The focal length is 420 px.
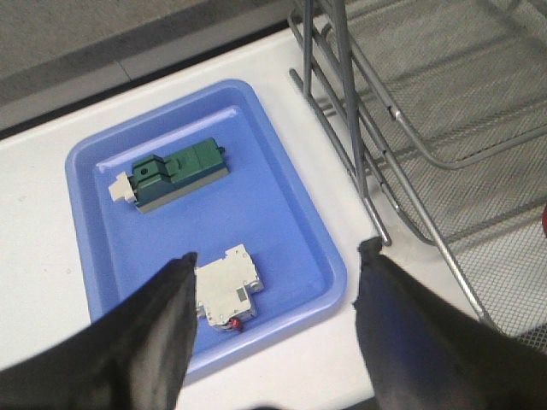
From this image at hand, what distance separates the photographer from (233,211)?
1.626ft

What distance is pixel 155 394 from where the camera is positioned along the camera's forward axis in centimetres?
8.6

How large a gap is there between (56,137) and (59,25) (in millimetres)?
151

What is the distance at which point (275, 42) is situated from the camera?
0.63 meters

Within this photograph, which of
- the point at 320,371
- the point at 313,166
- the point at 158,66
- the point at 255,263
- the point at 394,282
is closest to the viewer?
the point at 394,282

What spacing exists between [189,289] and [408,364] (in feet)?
0.18

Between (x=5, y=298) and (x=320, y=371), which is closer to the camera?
(x=320, y=371)

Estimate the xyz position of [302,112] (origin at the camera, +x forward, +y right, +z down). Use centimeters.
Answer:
(55.8, 3.7, -9.8)

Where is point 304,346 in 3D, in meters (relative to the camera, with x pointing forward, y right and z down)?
(0.415, 0.030, 0.158)

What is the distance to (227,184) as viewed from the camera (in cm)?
51.5

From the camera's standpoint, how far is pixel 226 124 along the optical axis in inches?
22.12

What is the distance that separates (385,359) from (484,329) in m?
0.03

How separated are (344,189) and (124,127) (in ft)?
0.96

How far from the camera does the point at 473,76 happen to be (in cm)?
51.2

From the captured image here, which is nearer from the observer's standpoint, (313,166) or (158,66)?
(313,166)

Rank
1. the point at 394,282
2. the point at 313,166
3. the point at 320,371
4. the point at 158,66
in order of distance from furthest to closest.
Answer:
the point at 158,66 > the point at 313,166 > the point at 320,371 > the point at 394,282

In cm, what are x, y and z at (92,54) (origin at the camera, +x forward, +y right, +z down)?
(55.4, -23.8, -17.3)

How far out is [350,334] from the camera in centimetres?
41.5

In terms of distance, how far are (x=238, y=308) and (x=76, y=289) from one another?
20.7cm

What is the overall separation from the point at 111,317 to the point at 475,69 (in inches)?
21.37

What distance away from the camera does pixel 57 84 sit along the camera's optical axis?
574 millimetres

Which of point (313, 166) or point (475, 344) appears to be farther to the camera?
point (313, 166)

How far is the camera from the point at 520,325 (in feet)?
1.29
